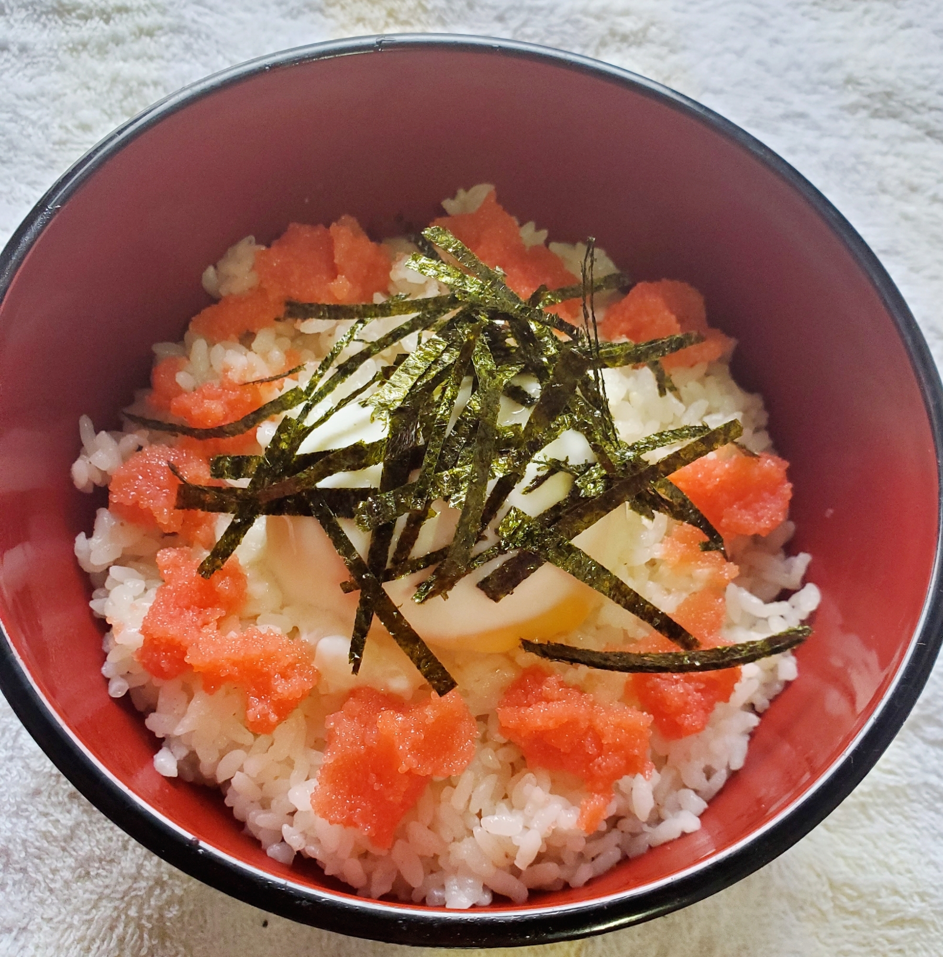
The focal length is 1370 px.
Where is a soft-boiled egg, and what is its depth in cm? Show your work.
Pixel: (464, 600)
Edges: (269, 523), (596, 594)
Size in pixels = sqrt((596 - 269)**2 + (594 - 523)**2) = 335 px
True size ~ 5.3 cm
Depth = focal length * true size / size in pixels = 1370 * 5.3 / 335 = 21.7 cm
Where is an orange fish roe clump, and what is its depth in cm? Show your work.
Pixel: (701, 622)
Edges: (676, 739), (703, 534)
Size in pixels = sqrt((703 - 676)**2 + (739 - 534)**2) = 207 px
True size ~ 3.3 cm
Depth = focal length * true size / size in pixels = 1370 * 3.3 / 207 = 21.8 cm
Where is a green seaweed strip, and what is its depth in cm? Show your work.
Pixel: (672, 657)
Edges: (526, 651), (810, 634)
Size in pixels = sqrt((810 - 526)**2 + (651 - 634)**2) = 285 px
True size ~ 4.4 cm
Depth = focal length * true size / size in pixels = 1370 * 4.4 / 285 = 21.2 cm
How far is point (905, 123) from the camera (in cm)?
28.1
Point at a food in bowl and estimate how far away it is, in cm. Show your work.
Pixel: (446, 558)
Edges: (84, 420), (761, 707)
Size in pixels = sqrt((761 - 84)**2 + (707 - 420)**2) = 735 px
True size ~ 11.7 cm
Depth = focal length * true size / size in pixels = 1370 * 11.7 / 735 = 21.8 cm
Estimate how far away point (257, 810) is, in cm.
21.2
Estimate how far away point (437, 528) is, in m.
0.213
